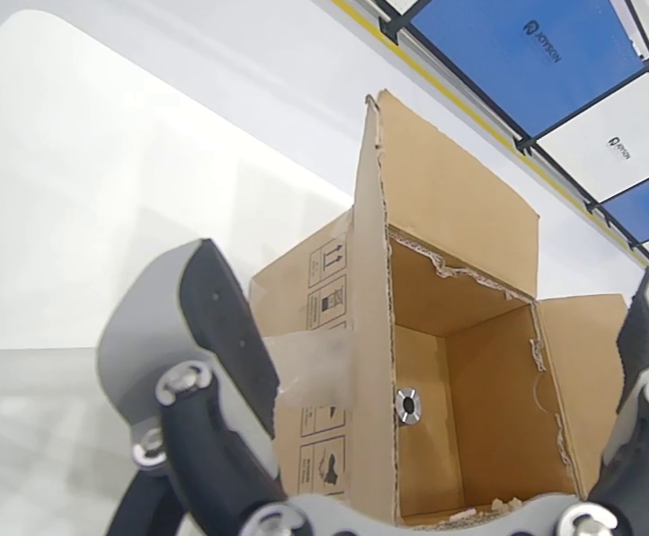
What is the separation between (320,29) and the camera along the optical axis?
6.595ft

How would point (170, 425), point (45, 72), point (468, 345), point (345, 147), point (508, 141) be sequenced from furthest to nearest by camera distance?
point (508, 141), point (345, 147), point (468, 345), point (45, 72), point (170, 425)

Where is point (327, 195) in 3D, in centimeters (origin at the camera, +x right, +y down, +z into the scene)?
(0.5, -9.7, 59.0)

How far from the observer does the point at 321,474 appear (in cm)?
28.1

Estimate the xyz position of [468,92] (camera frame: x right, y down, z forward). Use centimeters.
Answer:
(93.5, -117.1, 267.7)

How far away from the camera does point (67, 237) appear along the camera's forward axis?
391 mm

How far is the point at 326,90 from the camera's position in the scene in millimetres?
1850

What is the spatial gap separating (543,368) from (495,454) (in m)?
0.12

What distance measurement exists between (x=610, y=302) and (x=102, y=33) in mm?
1458

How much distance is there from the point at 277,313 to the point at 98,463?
6.34 inches

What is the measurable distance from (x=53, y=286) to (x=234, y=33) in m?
1.55

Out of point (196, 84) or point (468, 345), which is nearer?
point (468, 345)

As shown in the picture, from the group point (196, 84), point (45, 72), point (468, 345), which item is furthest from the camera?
point (196, 84)

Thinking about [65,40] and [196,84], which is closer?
[65,40]

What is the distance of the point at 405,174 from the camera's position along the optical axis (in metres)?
0.39

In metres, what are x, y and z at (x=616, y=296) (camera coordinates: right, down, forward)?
(0.366, 0.038, 0.480)

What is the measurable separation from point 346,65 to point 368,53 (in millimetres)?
257

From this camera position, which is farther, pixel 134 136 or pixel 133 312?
pixel 134 136

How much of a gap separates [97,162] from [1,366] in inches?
7.39

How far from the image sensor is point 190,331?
9.2cm

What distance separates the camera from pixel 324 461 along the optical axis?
284 millimetres

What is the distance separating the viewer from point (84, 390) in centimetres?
35.5

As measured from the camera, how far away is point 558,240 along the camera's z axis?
2.77m
